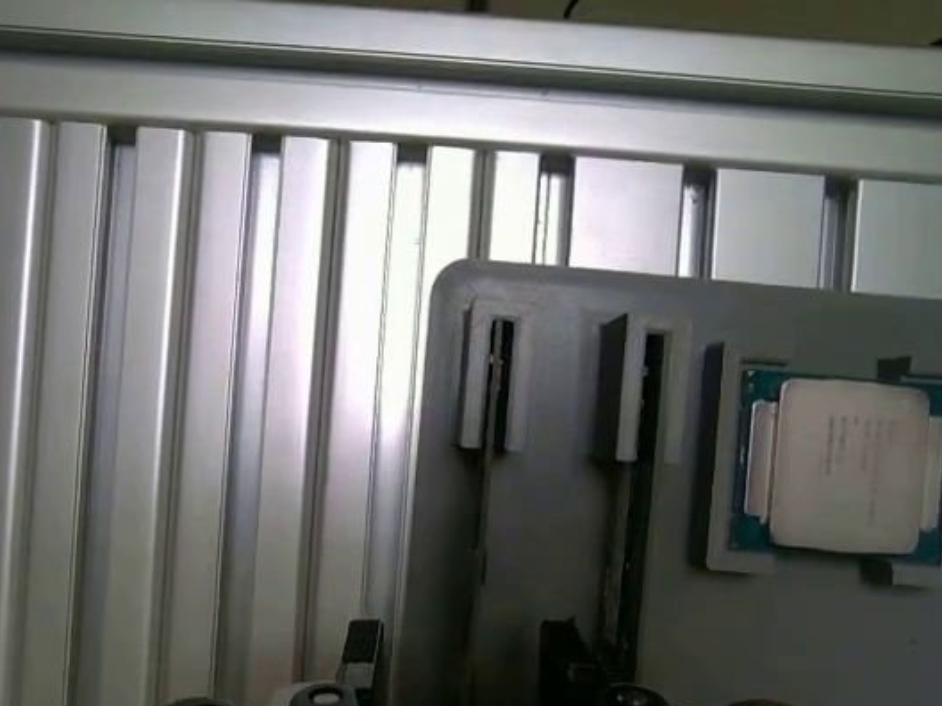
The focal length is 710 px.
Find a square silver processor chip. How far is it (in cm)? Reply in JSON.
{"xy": [848, 471], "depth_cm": 17.0}
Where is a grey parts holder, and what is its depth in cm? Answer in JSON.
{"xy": [578, 419], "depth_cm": 18.5}
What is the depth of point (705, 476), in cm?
17.9
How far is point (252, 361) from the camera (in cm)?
19.5
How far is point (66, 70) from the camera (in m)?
0.195
